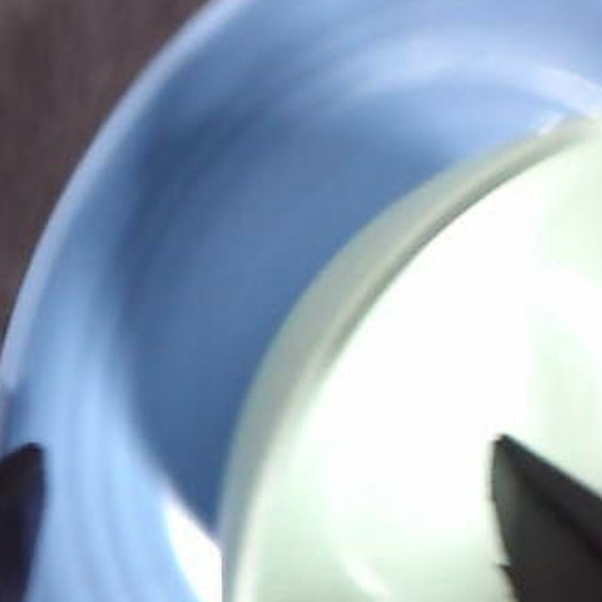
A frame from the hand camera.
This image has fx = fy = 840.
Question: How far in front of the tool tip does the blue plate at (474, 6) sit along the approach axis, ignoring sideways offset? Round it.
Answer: The blue plate at (474, 6): 0.07m.

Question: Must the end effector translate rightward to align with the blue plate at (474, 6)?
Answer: Yes

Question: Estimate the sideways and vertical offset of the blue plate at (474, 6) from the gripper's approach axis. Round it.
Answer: It's 0.04m to the right and 0.06m up.

